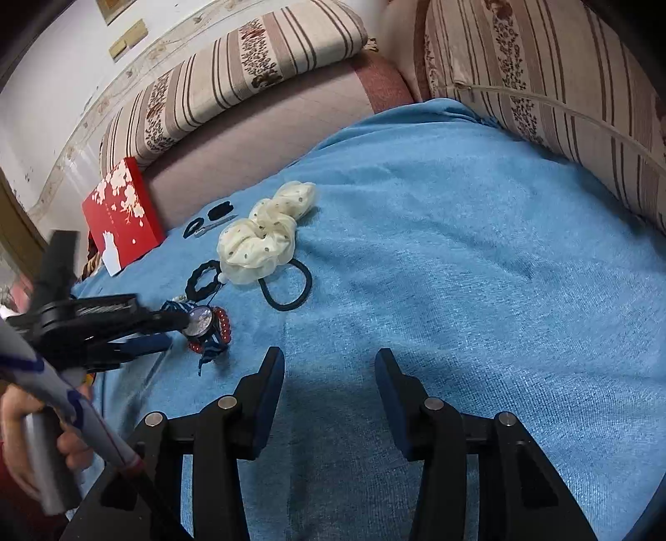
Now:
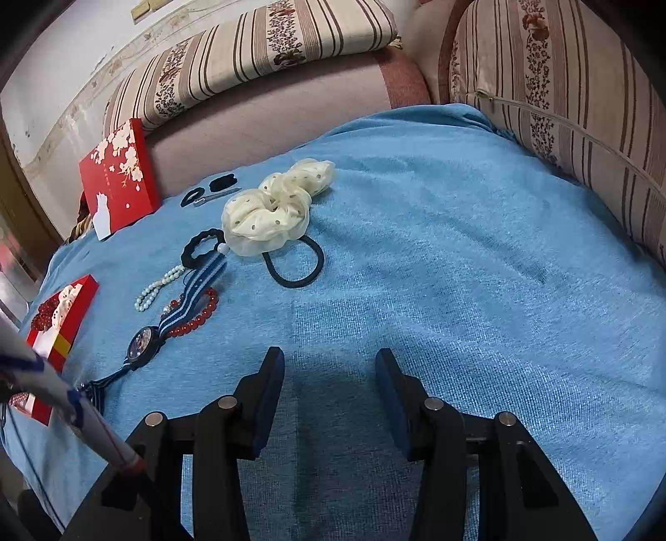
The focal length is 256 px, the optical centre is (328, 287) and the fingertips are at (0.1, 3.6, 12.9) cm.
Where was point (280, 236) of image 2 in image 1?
[270, 262]
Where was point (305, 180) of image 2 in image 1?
[287, 205]
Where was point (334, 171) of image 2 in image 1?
[318, 190]
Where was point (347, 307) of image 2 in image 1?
[333, 325]
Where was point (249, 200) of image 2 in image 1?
[240, 230]
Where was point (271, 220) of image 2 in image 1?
[261, 248]
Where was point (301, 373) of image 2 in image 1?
[294, 390]
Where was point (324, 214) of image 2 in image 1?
[309, 235]
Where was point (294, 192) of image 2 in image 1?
[278, 219]
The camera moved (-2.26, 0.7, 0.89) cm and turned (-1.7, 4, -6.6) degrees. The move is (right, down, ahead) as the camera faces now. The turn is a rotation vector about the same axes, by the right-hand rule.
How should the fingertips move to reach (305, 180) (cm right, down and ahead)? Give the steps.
In image 1: (287, 205)
Lens distortion: small
Without the rotation = (287, 205) rotated by (1.7, -4, 6.6) degrees = (278, 190)
Parallax in x = 278 − 305 = -27 px
Pixels from centre = 278 − 328 = -50 px
Depth = (focal length × move right − pixels from centre × move ahead) ÷ parallax = (256 × (-2.26) − (-50) × 0.89) ÷ (-27) = (-578.56 − (-44.5)) ÷ (-27) = -534.06 ÷ (-27) = 19.8 cm
Right of the camera ≈ -2.0 cm
Down from the camera ≈ -8.8 cm
From the fingertips = (right, down, depth) − fingertips = (-2.0, -8.8, 19.8) − (0.1, 3.6, 12.9) = (-2.1, -12.4, 6.9) cm
Would closing now pinch that exact spot? no
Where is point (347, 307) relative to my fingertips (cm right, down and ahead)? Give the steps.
In image 1: (333, 325)
Lens distortion: small
Without the rotation = (333, 325) rotated by (1.7, -4, 6.6) degrees = (311, 317)
Parallax in x = 311 − 347 = -36 px
Pixels from centre = 311 − 328 = -17 px
Depth = (focal length × move right − pixels from centre × move ahead) ÷ parallax = (256 × (-2.26) − (-17) × 0.89) ÷ (-36) = (-578.56 − (-15.13)) ÷ (-36) = -563.43 ÷ (-36) = 15.7 cm
Right of the camera = (x − centre x) × depth ÷ focal length = (347 − 328) × 15.7 ÷ 256 = 1.2 cm
Down from the camera = (y − centre y) × depth ÷ focal length = (307 − 287) × 15.7 ÷ 256 = 1.2 cm
From the fingertips = (right, down, depth) − fingertips = (1.2, 1.2, 15.7) − (0.1, 3.6, 12.9) = (1.1, -2.4, 2.8) cm
Would closing now pinch that exact spot? no
